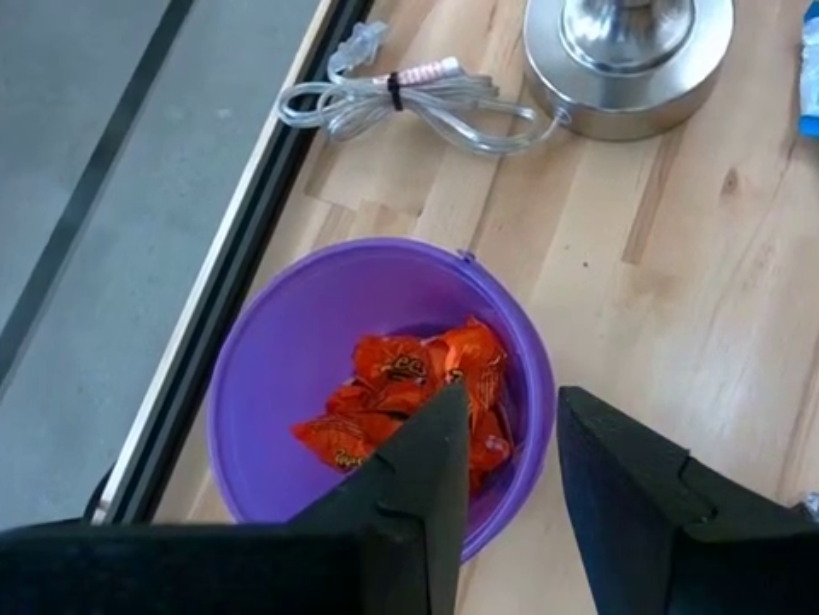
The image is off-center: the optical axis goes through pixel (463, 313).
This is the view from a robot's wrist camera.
Q: Suppose the fingertips of the gripper sit at the origin. Along the camera axes, x forward, y left, z up, where is the purple cup, in cm?
A: [17.1, 5.5, 3.3]
